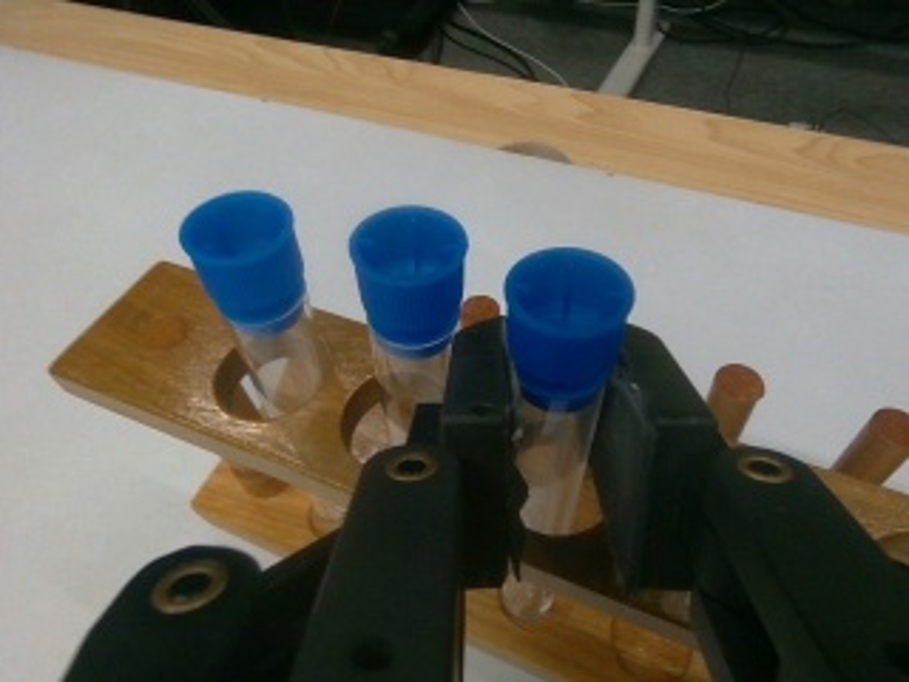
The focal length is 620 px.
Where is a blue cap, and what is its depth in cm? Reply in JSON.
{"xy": [569, 291], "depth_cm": 7.5}
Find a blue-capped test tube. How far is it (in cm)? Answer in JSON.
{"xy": [237, 240], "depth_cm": 9.3}
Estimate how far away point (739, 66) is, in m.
1.513
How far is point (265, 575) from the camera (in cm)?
6.2
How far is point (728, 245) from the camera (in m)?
0.257
